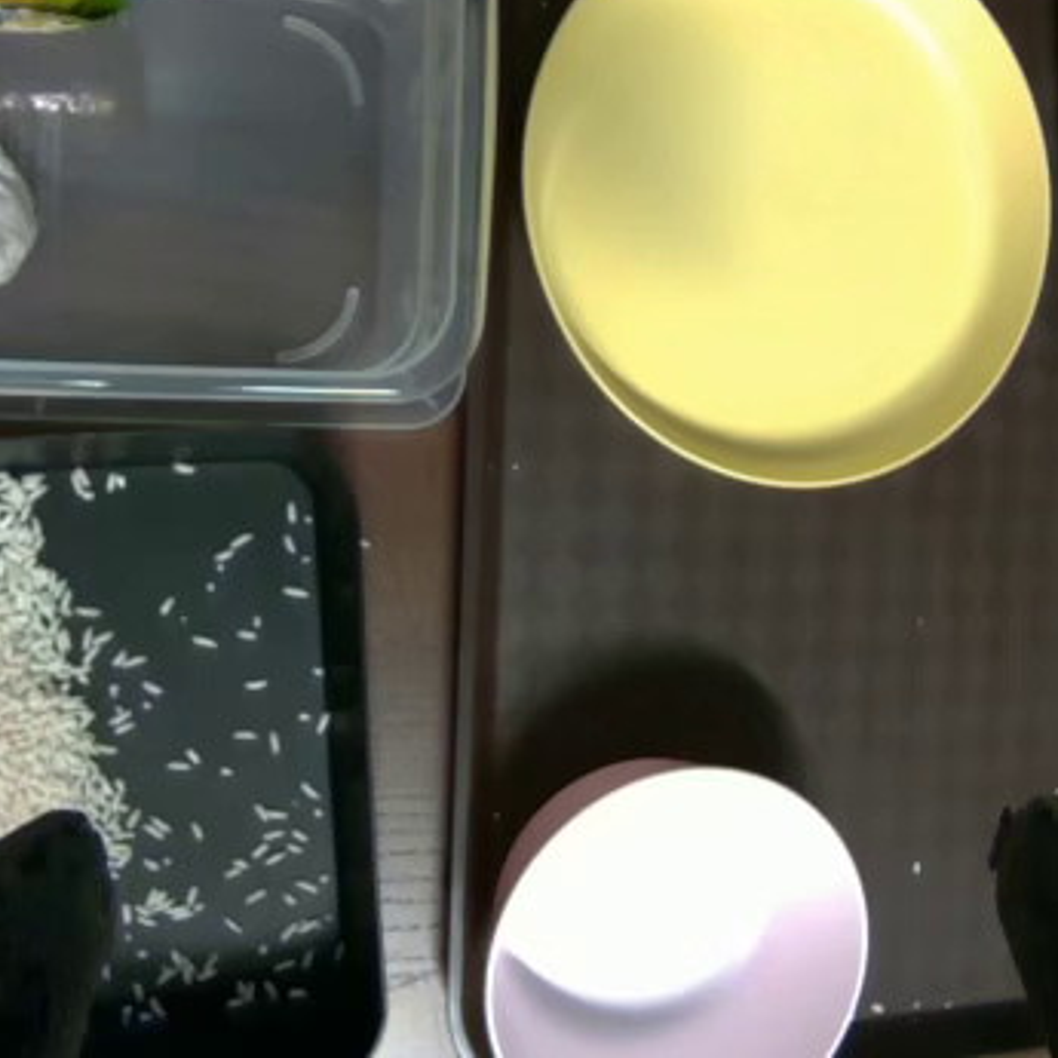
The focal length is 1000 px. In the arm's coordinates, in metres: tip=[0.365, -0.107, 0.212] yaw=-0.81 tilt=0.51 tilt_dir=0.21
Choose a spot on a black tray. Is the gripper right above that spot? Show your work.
Black tray: at (139, 538)
Spot straight below the gripper: (340, 595)
Error right in the picture ≈ -0.058 m
Error up in the picture ≈ 0.018 m
Picture right, in the arm's axes = (cos(yaw), sin(yaw)) = (cos(-0.81), sin(-0.81)) = (0.689, -0.724)
Picture up, in the arm's axes = (-sin(yaw), cos(yaw)) = (0.724, 0.689)
Move = error right × picture right + error up × picture up = -0.058 × (0.689, -0.724) + 0.018 × (0.724, 0.689) = (-0.027, 0.054) m
Target = tip + move = (0.365, -0.107) + (-0.027, 0.054) = (0.338, -0.053) m
Distance to move = √((-0.027)² + 0.054²) = 0.060 m
Lined up (within 0.02 m)? 0.060 ≥ 0.02, so no
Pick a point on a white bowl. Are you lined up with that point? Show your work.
White bowl: at (682, 924)
Spot straight below the gripper: (340, 595)
Error right in the picture ≈ 0.111 m
Error up in the picture ≈ -0.113 m
Picture right, in the arm's axes = (cos(yaw), sin(yaw)) = (cos(-0.81), sin(-0.81)) = (0.689, -0.724)
Picture up, in the arm's axes = (-sin(yaw), cos(yaw)) = (0.724, 0.689)
Move = error right × picture right + error up × picture up = 0.111 × (0.689, -0.724) + (-0.113) × (0.724, 0.689) = (-0.005, -0.158) m
Target = tip + move = (0.365, -0.107) + (-0.005, -0.158) = (0.360, -0.265) m
Distance to move = √((-0.005)² + (-0.158)²) = 0.158 m
Lined up (within 0.02 m)? 0.158 ≥ 0.02, so no
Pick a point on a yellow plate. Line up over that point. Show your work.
Yellow plate: at (786, 154)
Spot straight below the gripper: (340, 595)
Error right in the picture ≈ 0.145 m
Error up in the picture ≈ 0.145 m
Picture right, in the arm's axes = (cos(yaw), sin(yaw)) = (cos(-0.81), sin(-0.81)) = (0.689, -0.724)
Picture up, in the arm's axes = (-sin(yaw), cos(yaw)) = (0.724, 0.689)
Move = error right × picture right + error up × picture up = 0.145 × (0.689, -0.724) + 0.145 × (0.724, 0.689) = (0.205, -0.005) m
Target = tip + move = (0.365, -0.107) + (0.205, -0.005) = (0.570, -0.112) m
Distance to move = √(0.205² + (-0.005)²) = 0.205 m
Already lined up (within 0.02 m)? 0.205 ≥ 0.02, so no
